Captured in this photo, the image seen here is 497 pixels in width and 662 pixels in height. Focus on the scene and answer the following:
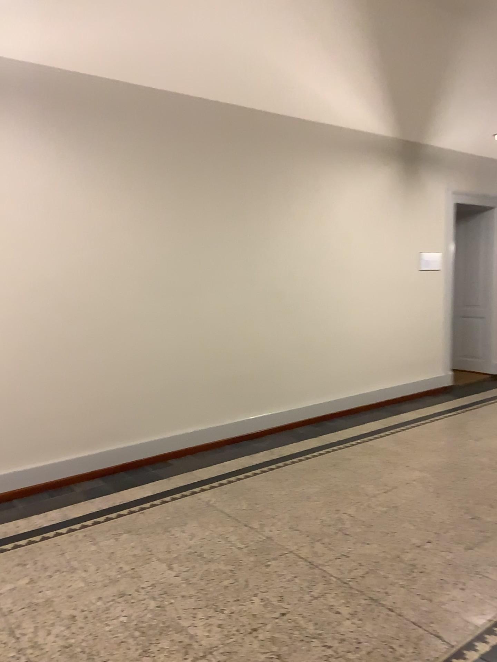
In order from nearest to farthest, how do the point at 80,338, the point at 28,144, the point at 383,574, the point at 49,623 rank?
the point at 49,623
the point at 383,574
the point at 28,144
the point at 80,338

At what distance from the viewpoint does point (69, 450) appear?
4.15 metres

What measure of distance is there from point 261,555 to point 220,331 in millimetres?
2291

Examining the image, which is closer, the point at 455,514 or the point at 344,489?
the point at 455,514

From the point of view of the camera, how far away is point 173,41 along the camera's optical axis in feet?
14.8

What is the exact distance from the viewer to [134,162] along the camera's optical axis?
4.34 meters

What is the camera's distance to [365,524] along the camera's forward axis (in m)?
3.34

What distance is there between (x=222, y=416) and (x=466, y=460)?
2070 mm

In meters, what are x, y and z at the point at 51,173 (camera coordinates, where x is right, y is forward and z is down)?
(-1.40, 3.94, -1.08)

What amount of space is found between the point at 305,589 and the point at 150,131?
347 cm

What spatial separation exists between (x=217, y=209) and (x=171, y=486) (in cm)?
237

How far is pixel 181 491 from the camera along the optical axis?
3.89 meters

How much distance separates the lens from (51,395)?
13.3 feet

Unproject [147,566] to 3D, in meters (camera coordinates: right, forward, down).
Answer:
(-0.53, 2.90, 1.28)

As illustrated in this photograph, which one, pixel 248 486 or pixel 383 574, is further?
pixel 248 486

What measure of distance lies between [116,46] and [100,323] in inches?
82.6

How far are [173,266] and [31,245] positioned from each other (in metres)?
1.17

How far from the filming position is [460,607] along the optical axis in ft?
8.29

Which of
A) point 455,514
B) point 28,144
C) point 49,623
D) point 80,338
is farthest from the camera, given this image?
point 80,338

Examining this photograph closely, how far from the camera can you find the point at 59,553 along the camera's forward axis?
120 inches

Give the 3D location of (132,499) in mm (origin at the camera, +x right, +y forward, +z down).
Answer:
(-788, 3768, 1199)

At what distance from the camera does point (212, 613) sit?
8.23 ft

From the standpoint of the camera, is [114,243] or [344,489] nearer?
[344,489]
